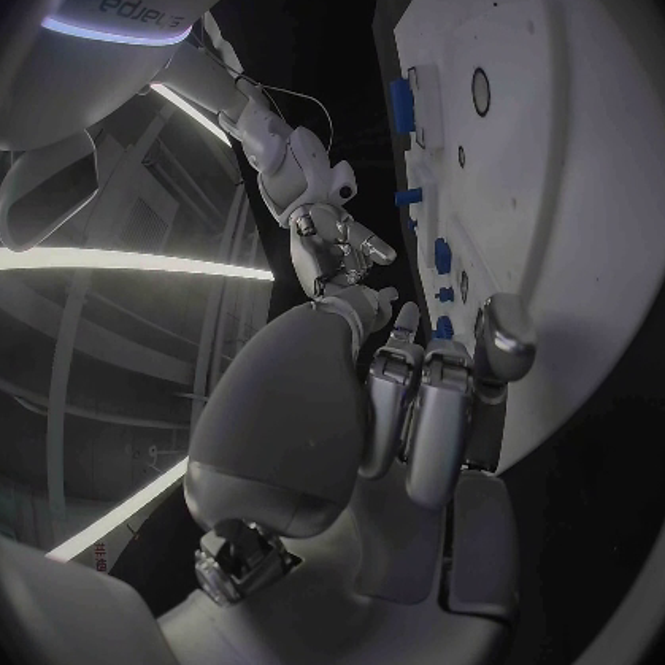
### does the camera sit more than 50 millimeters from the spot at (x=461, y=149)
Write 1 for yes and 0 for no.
1

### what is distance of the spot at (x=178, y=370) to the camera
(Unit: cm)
219.2 centimeters

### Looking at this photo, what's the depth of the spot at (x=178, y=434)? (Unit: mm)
2059 millimeters

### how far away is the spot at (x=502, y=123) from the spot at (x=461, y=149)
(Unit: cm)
6.4 centimeters

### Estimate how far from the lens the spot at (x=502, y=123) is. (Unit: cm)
5.8 centimeters

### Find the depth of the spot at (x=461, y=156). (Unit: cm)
11.6 centimeters

